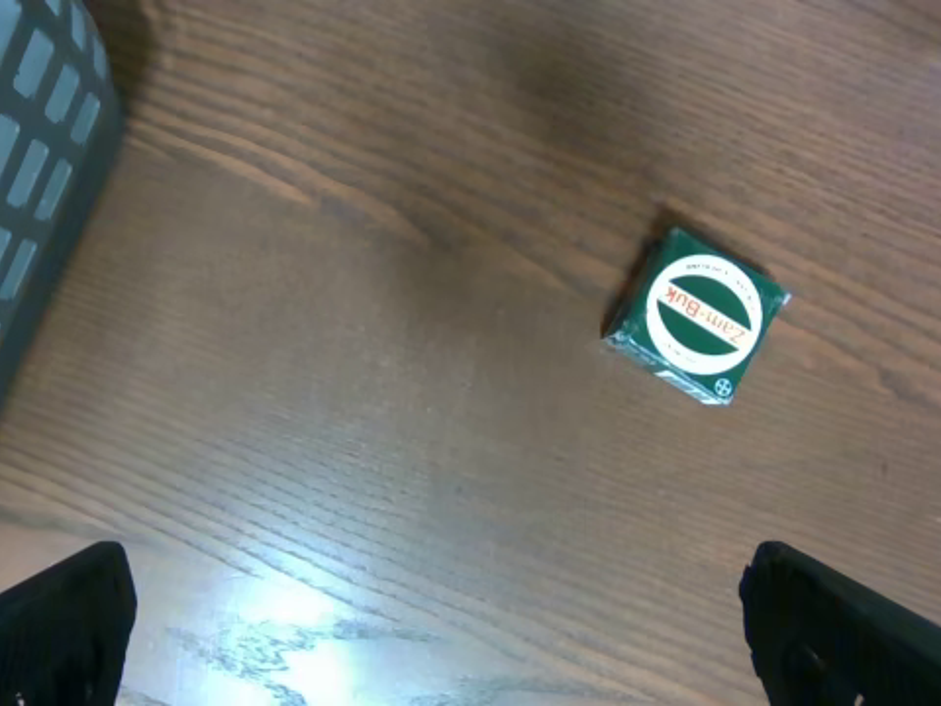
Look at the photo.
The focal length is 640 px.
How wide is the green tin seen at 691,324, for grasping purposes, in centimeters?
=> 6.4cm
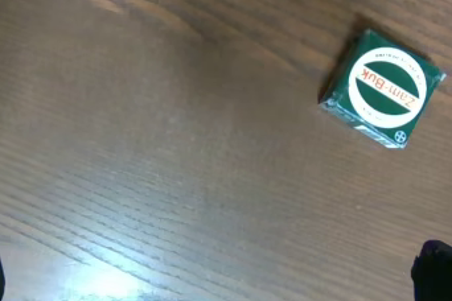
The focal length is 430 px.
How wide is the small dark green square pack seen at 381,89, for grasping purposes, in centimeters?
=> 6.3cm
